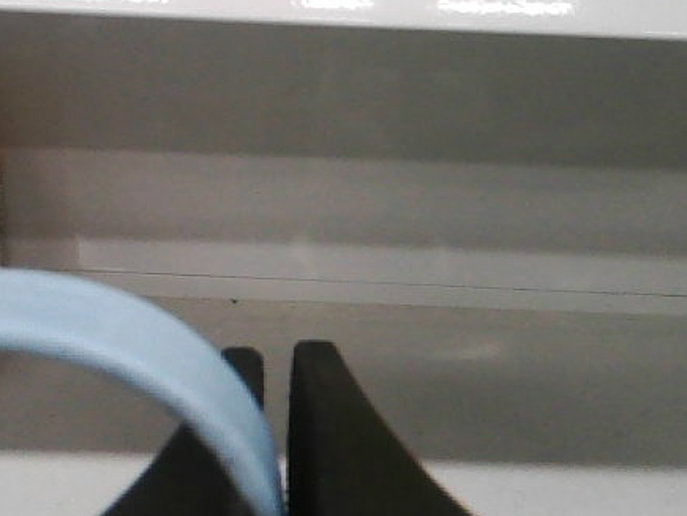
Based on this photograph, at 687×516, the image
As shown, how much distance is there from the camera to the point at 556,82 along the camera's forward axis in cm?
60.3

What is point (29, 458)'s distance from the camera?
45.4 centimetres

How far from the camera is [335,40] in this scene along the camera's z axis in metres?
0.567

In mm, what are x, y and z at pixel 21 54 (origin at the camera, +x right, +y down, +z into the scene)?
(-239, -151, 556)

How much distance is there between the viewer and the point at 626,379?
0.589 metres

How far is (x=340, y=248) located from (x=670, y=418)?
26.2 cm

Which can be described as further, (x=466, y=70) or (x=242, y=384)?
(x=466, y=70)

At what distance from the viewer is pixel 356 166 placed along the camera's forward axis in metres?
0.614

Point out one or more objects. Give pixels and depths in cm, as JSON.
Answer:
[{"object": "pale blue basket handle", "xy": [30, 330], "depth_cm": 8.8}, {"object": "white shelf", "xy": [504, 393], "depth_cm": 55.8}]

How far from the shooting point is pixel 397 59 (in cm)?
58.2

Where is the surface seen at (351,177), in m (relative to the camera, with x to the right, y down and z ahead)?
(0.006, -0.064, 0.618)

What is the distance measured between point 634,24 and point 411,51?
0.357 meters

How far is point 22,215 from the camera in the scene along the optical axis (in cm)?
60.7

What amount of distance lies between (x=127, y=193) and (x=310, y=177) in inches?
5.77

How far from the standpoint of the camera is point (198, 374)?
0.096 meters

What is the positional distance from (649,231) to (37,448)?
0.495m

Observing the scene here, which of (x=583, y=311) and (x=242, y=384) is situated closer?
(x=242, y=384)
